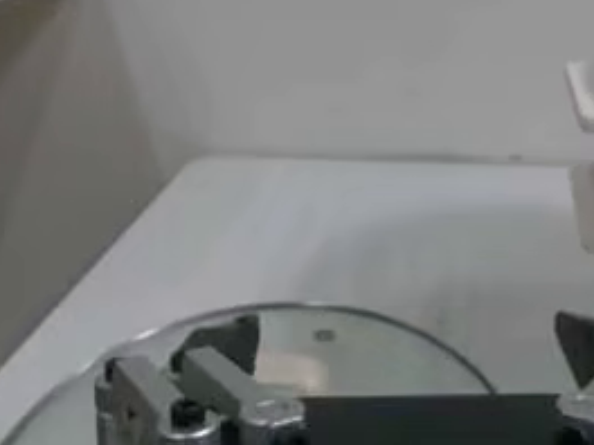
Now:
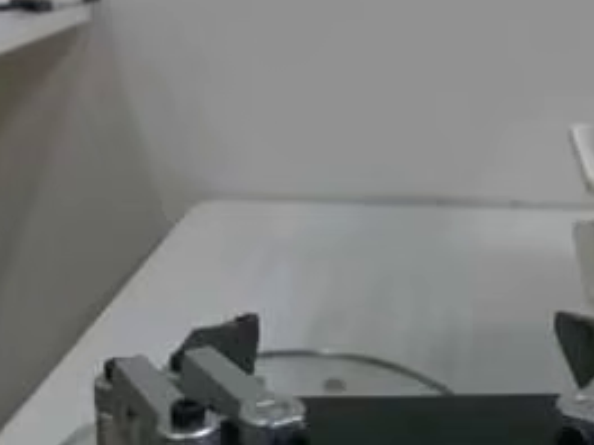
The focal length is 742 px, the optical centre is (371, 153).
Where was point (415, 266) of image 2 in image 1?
[411, 221]
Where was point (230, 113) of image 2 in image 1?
[225, 68]
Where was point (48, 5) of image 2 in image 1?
out of view
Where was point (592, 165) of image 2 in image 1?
[587, 101]
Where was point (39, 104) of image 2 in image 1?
[31, 60]
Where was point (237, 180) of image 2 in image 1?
[232, 137]
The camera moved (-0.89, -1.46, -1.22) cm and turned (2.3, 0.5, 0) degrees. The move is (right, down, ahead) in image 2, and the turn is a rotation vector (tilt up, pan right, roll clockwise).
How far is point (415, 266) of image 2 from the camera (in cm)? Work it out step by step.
In image 1: (411, 221)
Lens distortion: small
With the camera's turn undone = (411, 221) rotated by (-2.3, -0.5, 0) degrees = (405, 251)
Disparity in y = 251 - 266 = -15 px
Pixels from centre = 251 - 153 = 98 px
Depth = (focal length * move down - pixels from centre * move ahead) / disparity = (742 * (-1.46) - 98 * (-1.22)) / (-15) = (-1083.32 - (-119.56)) / (-15) = -963.76 / (-15) = 64.3 cm
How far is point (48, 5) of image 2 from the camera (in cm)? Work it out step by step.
In image 1: out of view, so can't triangulate
Depth by eye ~ 67.0 cm
